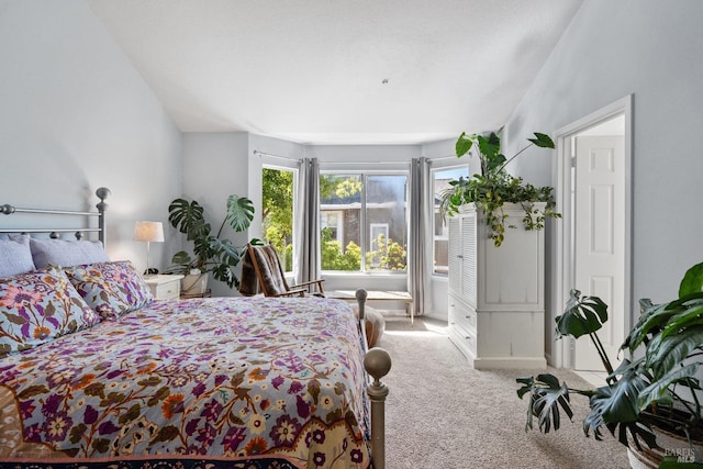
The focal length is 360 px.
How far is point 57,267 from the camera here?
6.46 feet

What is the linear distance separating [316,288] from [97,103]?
3.22m

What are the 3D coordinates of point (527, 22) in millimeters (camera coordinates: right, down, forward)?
(1410, -1696, 2863)

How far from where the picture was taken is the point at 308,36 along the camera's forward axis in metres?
3.05

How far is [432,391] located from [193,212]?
3.24m

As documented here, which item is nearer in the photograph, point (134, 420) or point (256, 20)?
point (134, 420)

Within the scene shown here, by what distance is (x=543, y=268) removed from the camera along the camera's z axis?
3.13m

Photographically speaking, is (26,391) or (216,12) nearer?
(26,391)

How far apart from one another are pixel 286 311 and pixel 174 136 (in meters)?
3.25

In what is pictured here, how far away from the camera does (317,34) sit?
3.02 meters

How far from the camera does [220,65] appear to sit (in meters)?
3.40

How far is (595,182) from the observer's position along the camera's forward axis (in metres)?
3.05

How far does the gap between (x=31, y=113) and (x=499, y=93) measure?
3.93m

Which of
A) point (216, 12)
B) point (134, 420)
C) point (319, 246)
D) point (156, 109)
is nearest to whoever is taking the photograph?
point (134, 420)

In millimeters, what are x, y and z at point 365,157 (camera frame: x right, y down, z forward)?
(197, -1106, 5148)

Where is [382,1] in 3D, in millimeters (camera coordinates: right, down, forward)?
(236, -1752, 2693)

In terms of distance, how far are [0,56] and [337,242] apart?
12.6ft

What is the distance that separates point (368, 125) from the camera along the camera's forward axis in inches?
171

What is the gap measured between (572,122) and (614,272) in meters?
1.32

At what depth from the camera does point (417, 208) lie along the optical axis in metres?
4.95

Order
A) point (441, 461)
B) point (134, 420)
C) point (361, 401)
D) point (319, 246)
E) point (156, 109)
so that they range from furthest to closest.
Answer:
1. point (319, 246)
2. point (156, 109)
3. point (441, 461)
4. point (361, 401)
5. point (134, 420)

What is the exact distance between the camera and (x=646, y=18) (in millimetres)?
2115

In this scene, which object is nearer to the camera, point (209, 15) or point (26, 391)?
point (26, 391)
